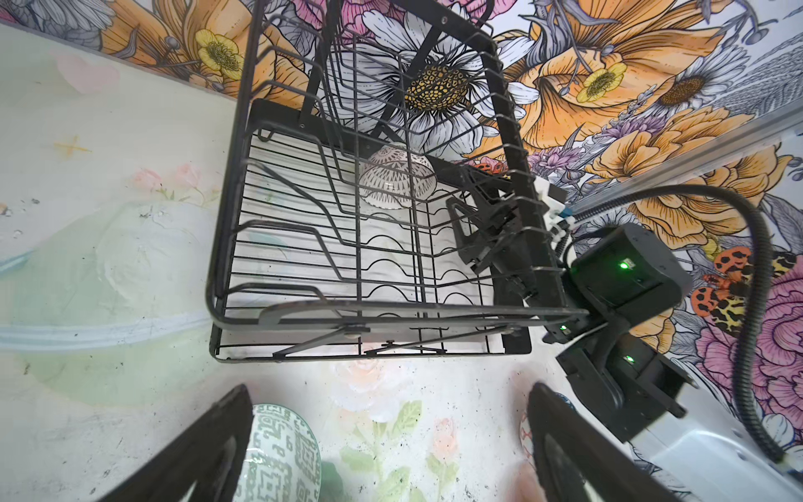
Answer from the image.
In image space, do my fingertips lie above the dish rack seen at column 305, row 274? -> no
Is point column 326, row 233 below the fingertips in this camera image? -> no
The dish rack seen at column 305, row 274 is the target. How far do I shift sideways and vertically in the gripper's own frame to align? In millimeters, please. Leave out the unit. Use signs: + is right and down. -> [-105, 107]
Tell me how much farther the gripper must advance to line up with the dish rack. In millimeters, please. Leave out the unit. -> 242
